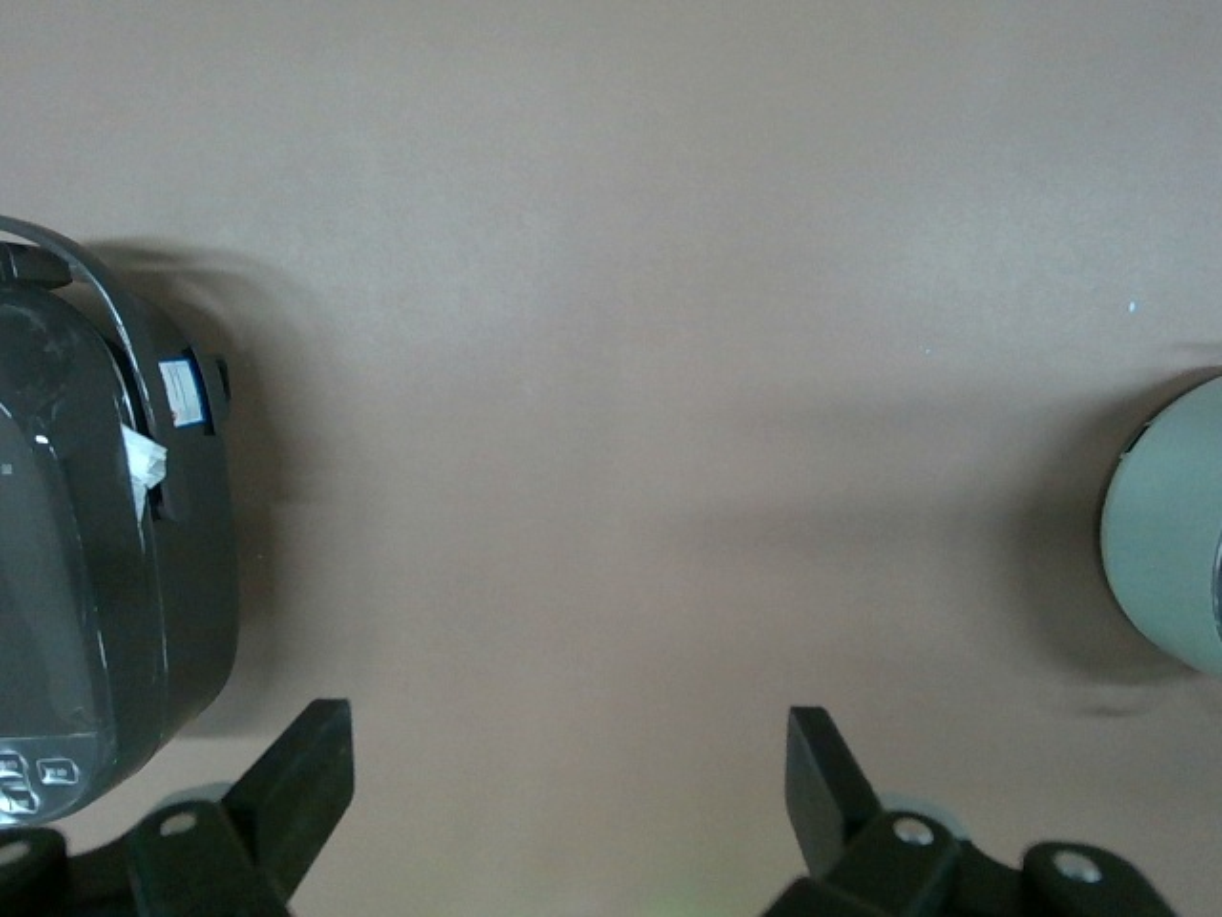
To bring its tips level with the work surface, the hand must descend forty-four centimetres.
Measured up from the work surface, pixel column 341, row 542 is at zero centimetres.
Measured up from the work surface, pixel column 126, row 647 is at sixteen centimetres.
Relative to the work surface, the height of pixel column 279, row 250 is zero centimetres.
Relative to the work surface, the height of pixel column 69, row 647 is eighteen centimetres.
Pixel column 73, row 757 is eighteen centimetres above the work surface.
